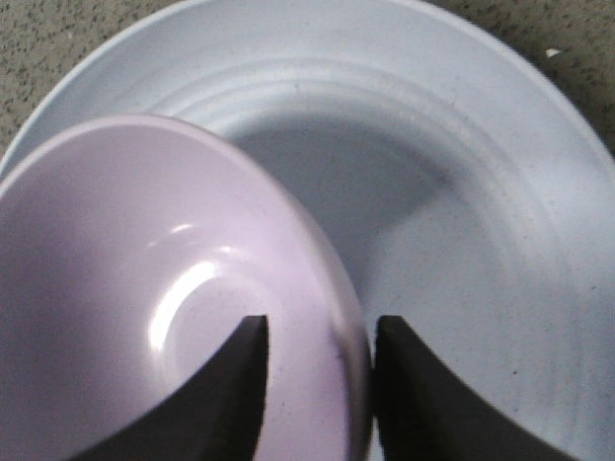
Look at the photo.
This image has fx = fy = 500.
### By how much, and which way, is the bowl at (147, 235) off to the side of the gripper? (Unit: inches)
That's 2.3 inches to the left.

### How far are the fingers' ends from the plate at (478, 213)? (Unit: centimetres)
7.1 centimetres away.

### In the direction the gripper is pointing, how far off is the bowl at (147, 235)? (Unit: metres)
I'd say 0.057 metres.

